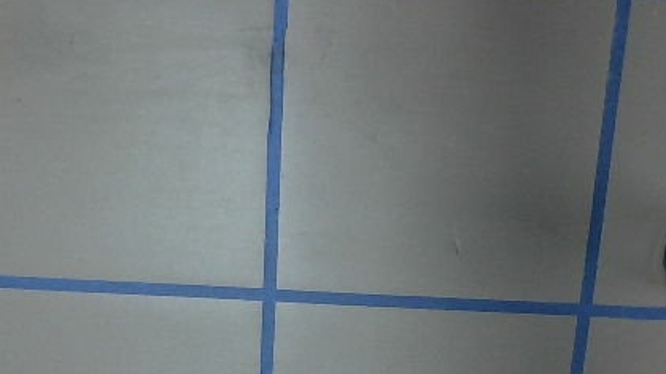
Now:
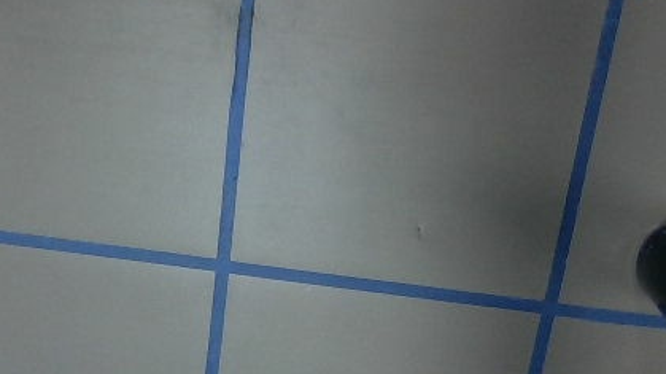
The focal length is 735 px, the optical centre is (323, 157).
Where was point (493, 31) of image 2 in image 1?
[511, 51]
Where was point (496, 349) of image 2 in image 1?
[537, 354]
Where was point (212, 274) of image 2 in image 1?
[259, 304]
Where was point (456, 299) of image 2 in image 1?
[495, 309]
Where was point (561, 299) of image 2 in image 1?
[596, 301]
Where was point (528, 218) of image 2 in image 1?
[557, 226]
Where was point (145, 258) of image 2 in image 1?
[193, 294]
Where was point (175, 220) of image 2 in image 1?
[220, 255]
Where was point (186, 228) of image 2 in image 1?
[232, 261]
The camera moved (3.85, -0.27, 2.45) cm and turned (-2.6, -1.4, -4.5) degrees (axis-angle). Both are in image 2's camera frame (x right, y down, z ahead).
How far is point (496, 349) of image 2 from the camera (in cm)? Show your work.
Match in image 1: (537, 354)
Lens distortion: small
With the camera's turn undone = (537, 354) rotated by (2.6, 1.4, 4.5) degrees = (539, 337)
Shift in x = 539 - 496 = 43 px
Pixels from centre = 539 - 323 = 216 px
Depth = (focal length * move right - pixels from centre * move ahead) / shift = (735 * 3.85 - 216 * 2.45) / 43 = (2829.75 - 529.2) / 43 = 2300.55 / 43 = 53.5 cm
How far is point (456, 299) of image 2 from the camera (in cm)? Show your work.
Match in image 1: (495, 309)
Lens distortion: small
With the camera's turn undone = (495, 309) rotated by (2.6, 1.4, 4.5) degrees = (501, 289)
Shift in x = 501 - 456 = 45 px
Pixels from centre = 501 - 323 = 178 px
Depth = (focal length * move right - pixels from centre * move ahead) / shift = (735 * 3.85 - 178 * 2.45) / 45 = (2829.75 - 436.1) / 45 = 2393.65 / 45 = 53.2 cm
